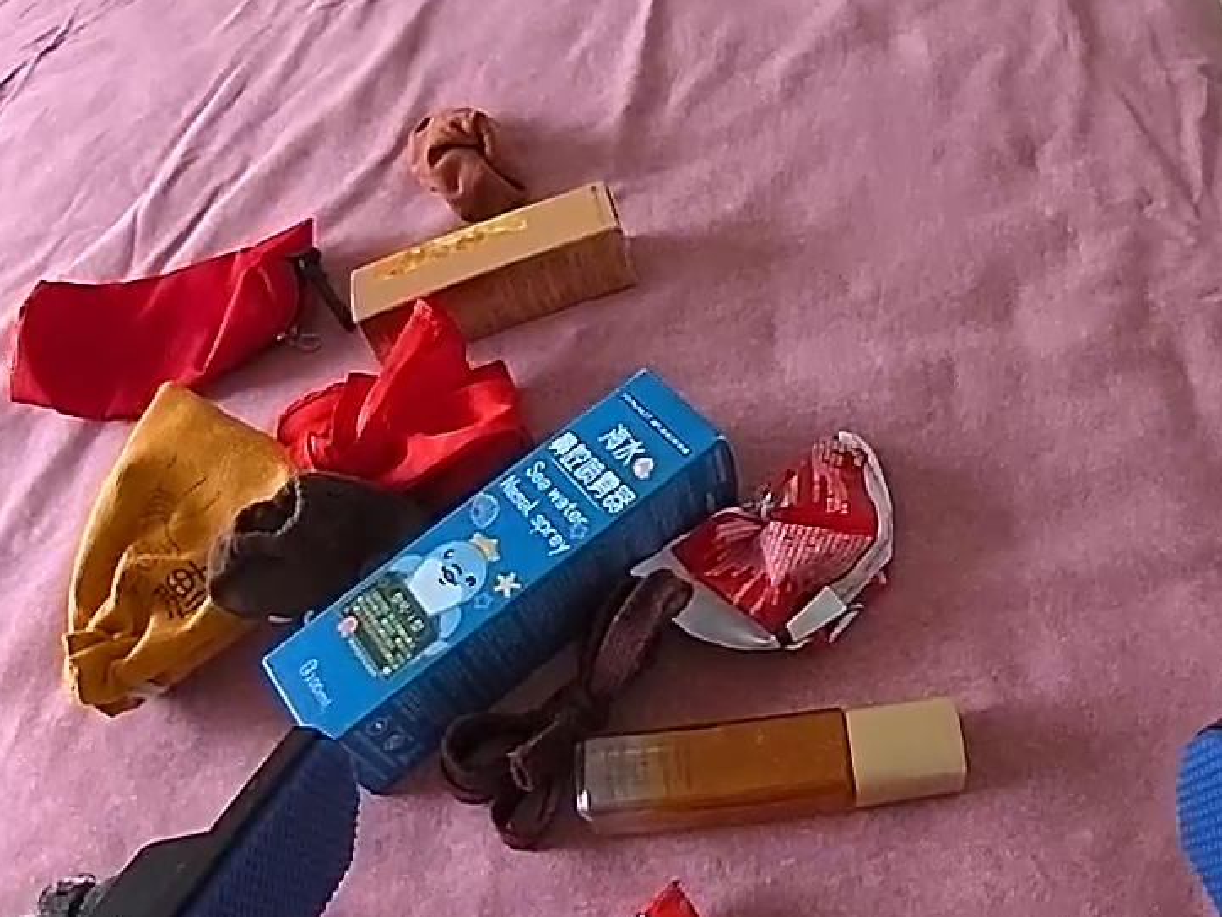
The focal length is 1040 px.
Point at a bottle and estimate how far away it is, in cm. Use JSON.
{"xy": [822, 759], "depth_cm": 30.6}
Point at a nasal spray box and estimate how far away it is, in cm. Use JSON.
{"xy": [513, 569], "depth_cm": 33.1}
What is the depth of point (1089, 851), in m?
0.302
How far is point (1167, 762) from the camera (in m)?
0.319
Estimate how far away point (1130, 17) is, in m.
0.566
